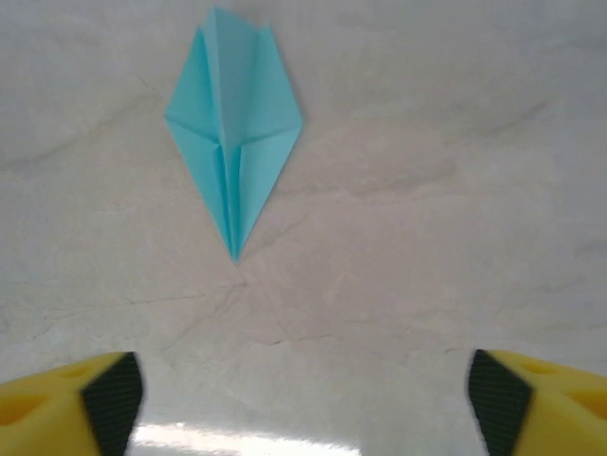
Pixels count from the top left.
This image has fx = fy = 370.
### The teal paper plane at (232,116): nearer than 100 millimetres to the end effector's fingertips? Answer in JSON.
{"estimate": false}

